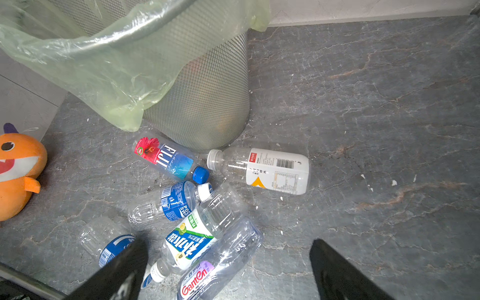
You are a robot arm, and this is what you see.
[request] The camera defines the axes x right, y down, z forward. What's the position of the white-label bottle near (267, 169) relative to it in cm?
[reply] [6.1, 3.0, 28.5]
